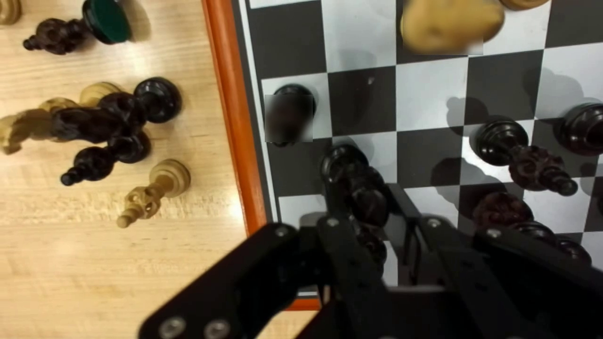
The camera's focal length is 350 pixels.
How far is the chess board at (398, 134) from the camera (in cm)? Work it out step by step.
Actual span ~ 20.0 cm
Endpoints: (229, 134), (553, 134)
Span in the image = 553 - 229 = 324 px
Distance from the camera = focal length * actual span / span in the image = 350 * 20.0 / 324 = 21.6 cm
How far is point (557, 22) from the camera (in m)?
0.18
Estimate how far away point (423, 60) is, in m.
0.20
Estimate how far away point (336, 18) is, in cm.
19.3
